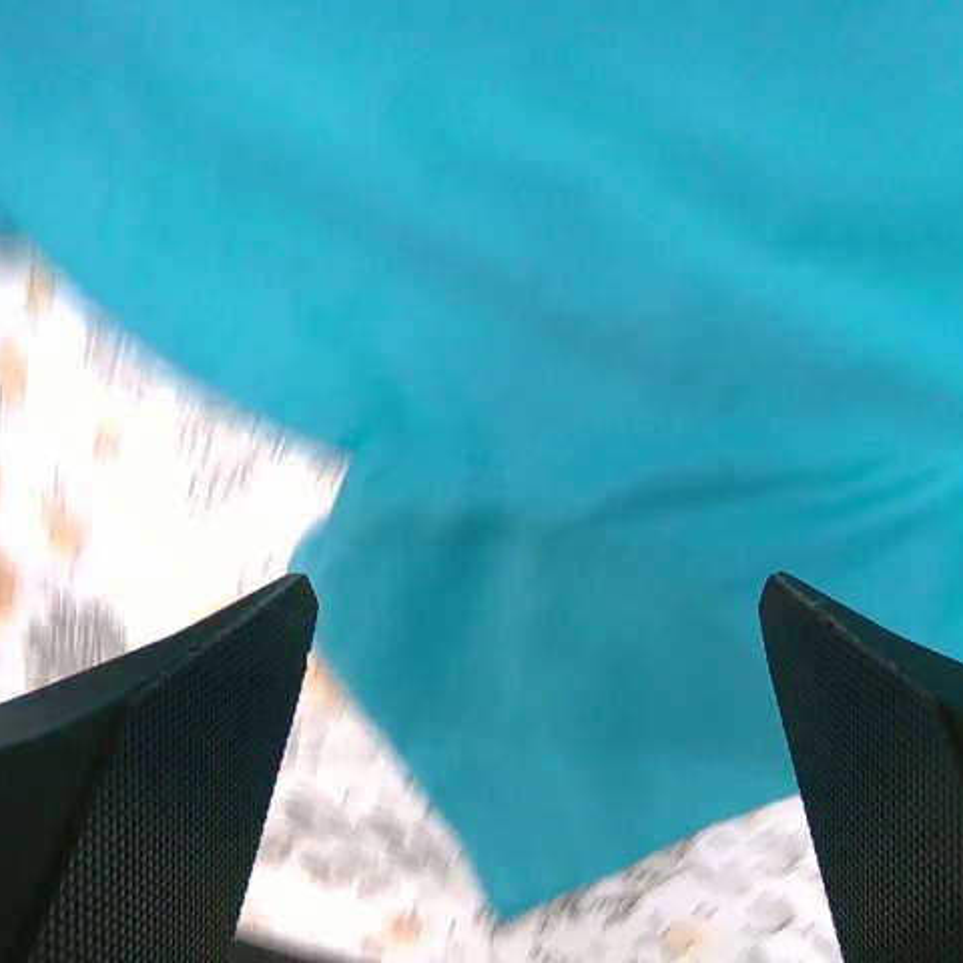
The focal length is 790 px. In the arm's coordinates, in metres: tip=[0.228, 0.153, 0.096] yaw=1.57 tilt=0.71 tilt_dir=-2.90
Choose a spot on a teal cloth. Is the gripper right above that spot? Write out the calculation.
Teal cloth: at (665, 301)
Going straight down, the gripper lands at: (596, 505)
Error right in the image ≈ 0.018 m
Error up in the image ≈ 0.058 m
Image right, in the arm's axes = (cos(yaw), sin(yaw)) = (cos(1.57), sin(1.57)) = (0.001, 1.000)
Image up, in the arm's axes = (-sin(yaw), cos(yaw)) = (-1.000, 0.001)
Move = error right · image right + error up · image up = 0.018 · (0.001, 1.000) + 0.058 · (-1.000, 0.001) = (-0.058, 0.018) m
New position = tip + move = (0.228, 0.153) + (-0.058, 0.018) = (0.170, 0.171) m
Length of the move = √((-0.058)² + 0.018²) = 0.061 m
Lined up (within 0.02 m)? 0.061 ≥ 0.02, so no
